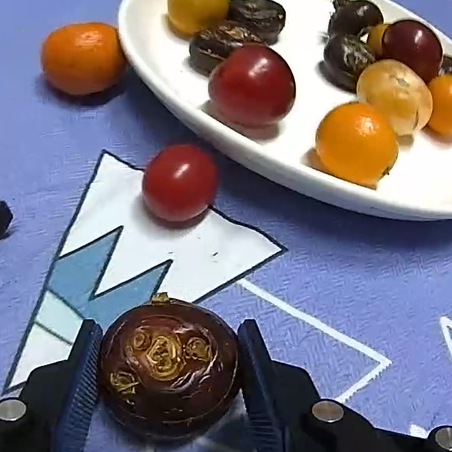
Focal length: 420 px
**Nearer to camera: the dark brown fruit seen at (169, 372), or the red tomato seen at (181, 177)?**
dark brown fruit

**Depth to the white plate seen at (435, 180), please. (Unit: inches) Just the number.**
7.4

